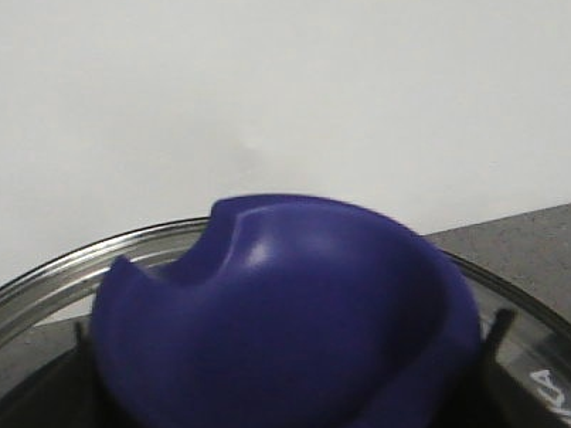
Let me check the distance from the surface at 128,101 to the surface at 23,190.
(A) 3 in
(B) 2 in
A
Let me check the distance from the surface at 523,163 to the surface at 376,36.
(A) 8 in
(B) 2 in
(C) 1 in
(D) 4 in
A
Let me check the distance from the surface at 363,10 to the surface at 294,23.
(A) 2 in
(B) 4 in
A
